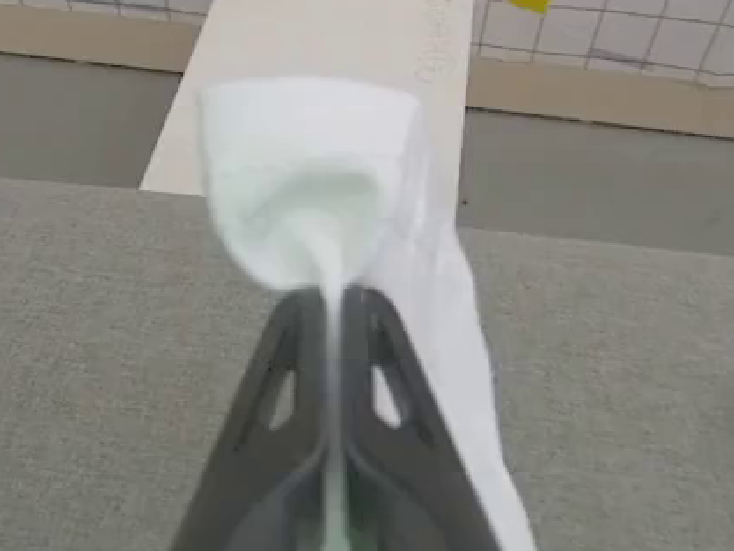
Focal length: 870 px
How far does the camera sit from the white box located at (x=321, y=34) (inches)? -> ~28.2 in
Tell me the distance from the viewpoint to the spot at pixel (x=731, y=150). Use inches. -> ~34.3 in
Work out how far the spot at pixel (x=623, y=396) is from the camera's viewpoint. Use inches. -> ~10.7 in
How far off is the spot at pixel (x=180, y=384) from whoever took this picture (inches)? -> ~10.5 in
